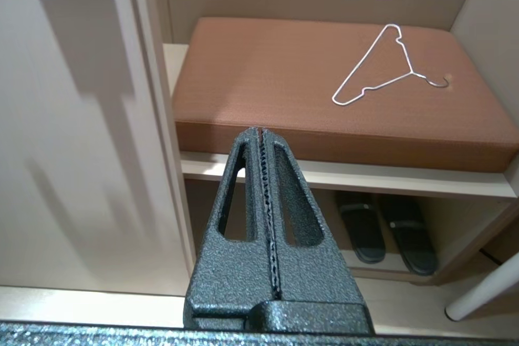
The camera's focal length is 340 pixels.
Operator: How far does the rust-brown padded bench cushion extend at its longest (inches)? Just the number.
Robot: 26.6
